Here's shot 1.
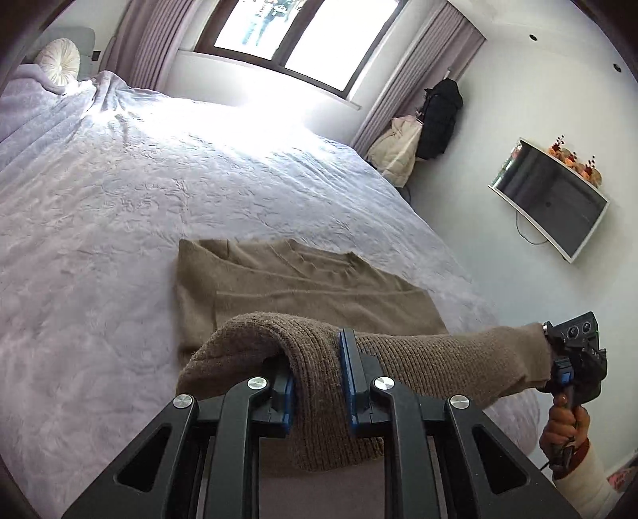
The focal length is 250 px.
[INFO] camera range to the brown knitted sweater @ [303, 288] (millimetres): 346
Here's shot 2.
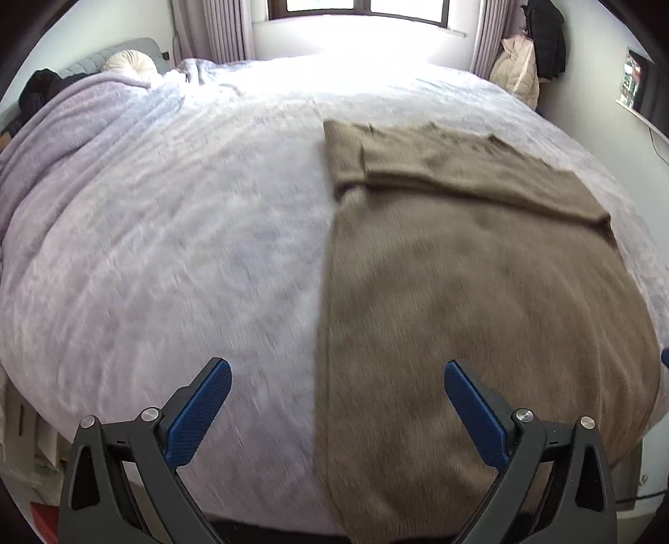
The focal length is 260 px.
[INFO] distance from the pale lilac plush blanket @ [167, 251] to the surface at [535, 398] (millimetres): 316
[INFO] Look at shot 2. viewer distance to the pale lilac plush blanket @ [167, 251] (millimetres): 202
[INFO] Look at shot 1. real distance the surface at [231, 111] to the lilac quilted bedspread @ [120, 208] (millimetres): 976
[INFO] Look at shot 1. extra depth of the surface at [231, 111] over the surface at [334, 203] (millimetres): 376
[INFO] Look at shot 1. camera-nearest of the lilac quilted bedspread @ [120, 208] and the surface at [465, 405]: surface at [465, 405]
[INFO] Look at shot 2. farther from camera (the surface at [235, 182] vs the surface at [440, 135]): surface at [440, 135]
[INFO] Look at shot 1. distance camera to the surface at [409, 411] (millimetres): 63
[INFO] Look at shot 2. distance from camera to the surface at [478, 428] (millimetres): 69
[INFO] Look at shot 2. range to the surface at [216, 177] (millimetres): 279
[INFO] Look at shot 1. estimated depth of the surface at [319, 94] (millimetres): 1511
